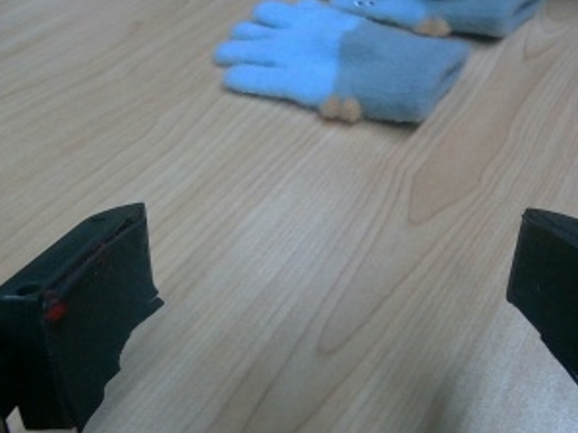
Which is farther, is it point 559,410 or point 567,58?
point 567,58

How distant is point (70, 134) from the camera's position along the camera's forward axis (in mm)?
204

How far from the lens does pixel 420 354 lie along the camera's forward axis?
122mm

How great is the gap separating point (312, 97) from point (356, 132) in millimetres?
28

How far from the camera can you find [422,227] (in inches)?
5.94

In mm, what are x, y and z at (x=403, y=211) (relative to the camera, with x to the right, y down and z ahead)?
(43, -2, 156)

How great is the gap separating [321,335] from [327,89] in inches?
4.51

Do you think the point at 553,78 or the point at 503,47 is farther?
the point at 503,47

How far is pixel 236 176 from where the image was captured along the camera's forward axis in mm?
175

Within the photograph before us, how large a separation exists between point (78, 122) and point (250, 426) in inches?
6.70

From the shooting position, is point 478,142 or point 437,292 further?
point 478,142

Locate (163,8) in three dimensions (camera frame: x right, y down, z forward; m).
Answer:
(-0.086, -0.143, 0.286)

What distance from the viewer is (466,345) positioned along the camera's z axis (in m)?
0.122

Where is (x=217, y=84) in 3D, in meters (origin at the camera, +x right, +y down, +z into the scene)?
(-0.038, -0.070, 0.221)

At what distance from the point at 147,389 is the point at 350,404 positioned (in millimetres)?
58

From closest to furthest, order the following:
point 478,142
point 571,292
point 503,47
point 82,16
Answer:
point 571,292, point 478,142, point 503,47, point 82,16

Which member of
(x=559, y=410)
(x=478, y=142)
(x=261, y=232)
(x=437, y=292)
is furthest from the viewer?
(x=478, y=142)

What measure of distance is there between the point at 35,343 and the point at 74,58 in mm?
240

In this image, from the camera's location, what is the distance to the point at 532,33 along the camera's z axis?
0.227 m

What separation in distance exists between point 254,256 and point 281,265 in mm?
11

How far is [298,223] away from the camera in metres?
0.157

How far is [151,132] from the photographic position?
7.84 inches

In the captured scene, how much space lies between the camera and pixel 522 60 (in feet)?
0.694
